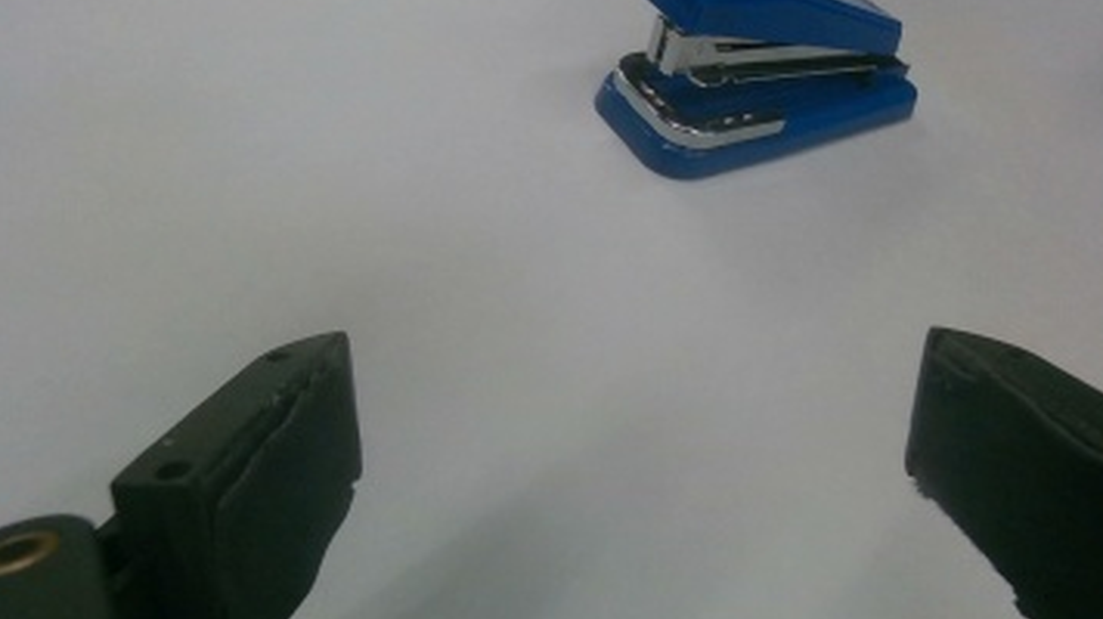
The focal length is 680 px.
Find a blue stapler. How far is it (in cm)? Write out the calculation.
Position in the image: (766, 75)
Edge pixels: (601, 88), (897, 21)
Span in the image = sqrt((897 - 601)^2 + (88 - 21)^2) = 303 px
Physical span: about 11.6 cm
Distance from the camera = focal length * physical span / span in the image = 680 * 11.6 / 303 = 26.0 cm
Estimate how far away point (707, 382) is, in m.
0.179
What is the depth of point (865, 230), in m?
0.231
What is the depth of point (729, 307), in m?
0.198
